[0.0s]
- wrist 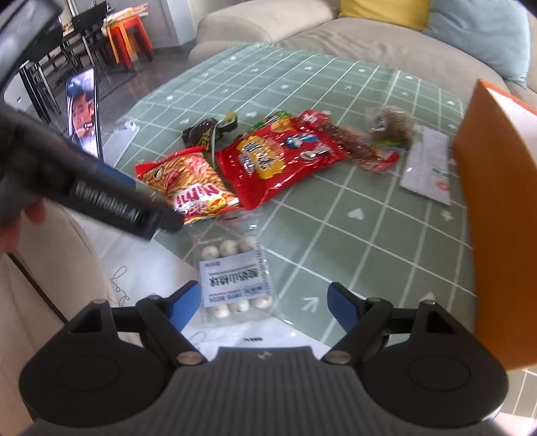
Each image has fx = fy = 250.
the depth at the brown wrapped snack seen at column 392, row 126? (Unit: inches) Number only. 10.1
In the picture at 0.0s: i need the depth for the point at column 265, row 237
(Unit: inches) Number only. 9.0
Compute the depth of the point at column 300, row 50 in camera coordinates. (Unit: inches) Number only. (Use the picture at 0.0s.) 20.1
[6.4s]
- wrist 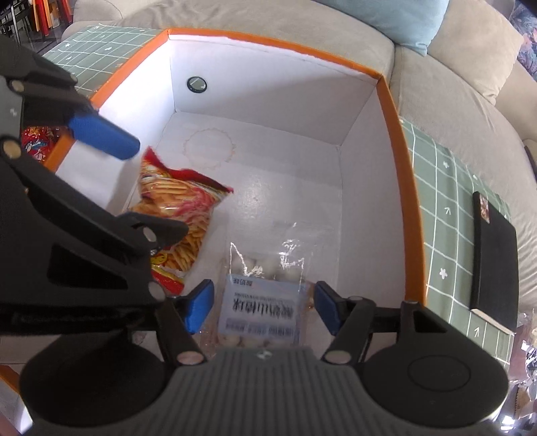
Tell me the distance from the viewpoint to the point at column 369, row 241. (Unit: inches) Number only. 6.8
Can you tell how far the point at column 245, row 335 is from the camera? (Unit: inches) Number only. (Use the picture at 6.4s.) 5.1
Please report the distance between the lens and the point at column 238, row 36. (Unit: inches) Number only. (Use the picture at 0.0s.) 23.7
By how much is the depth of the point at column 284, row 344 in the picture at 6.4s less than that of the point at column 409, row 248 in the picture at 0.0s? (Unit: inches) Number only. 3.0
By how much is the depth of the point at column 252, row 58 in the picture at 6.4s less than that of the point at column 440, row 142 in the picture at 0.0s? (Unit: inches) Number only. 2.4
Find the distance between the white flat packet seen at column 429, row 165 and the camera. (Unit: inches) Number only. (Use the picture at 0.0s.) 9.5
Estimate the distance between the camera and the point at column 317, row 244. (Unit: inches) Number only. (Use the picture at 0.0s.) 8.6
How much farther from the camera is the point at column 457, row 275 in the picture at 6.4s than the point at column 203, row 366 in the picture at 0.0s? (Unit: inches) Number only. 7.6
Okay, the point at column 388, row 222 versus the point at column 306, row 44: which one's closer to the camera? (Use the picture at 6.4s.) point at column 388, row 222
